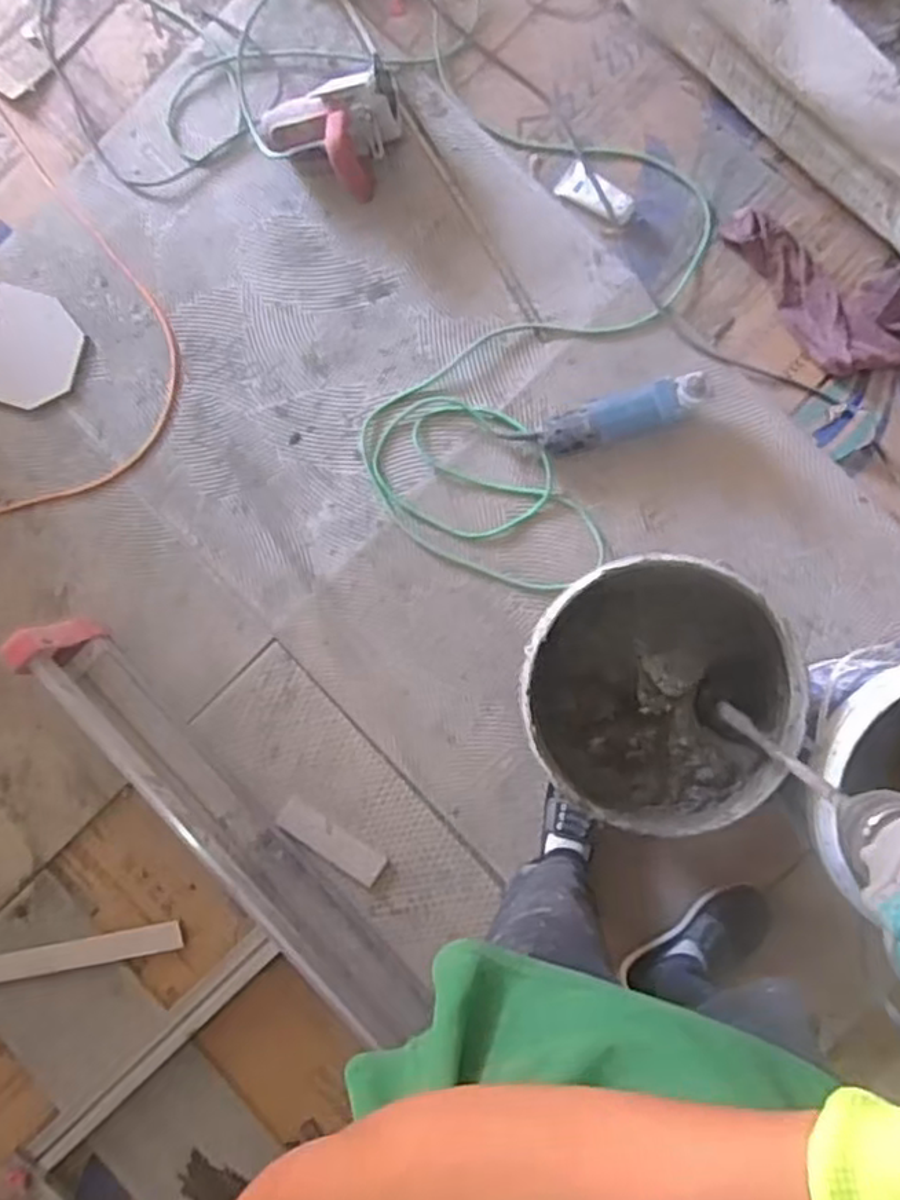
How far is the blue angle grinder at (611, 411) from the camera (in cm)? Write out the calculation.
Endpoints: (537, 442), (707, 389)
Actual size ≈ 26.0 cm
Apparent size = √((707 − 537)² + (442 − 389)²) = 178 px
Focal length ≈ 840 px
Depth = focal length × actual size ÷ apparent size = 840 × 26.0 ÷ 178 = 122.7 cm
